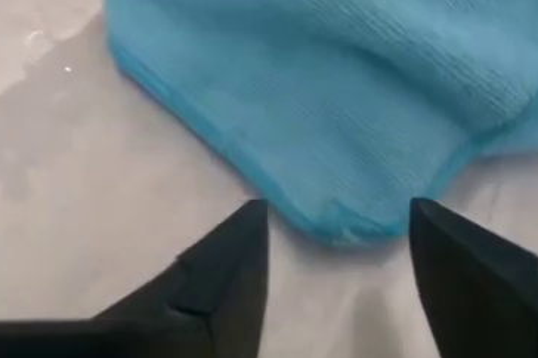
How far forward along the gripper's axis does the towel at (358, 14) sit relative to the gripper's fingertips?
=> Close to 4.0 centimetres.
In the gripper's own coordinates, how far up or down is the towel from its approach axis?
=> I'd say 4.1 centimetres up.
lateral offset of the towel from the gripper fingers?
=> Close to 0.8 centimetres right.
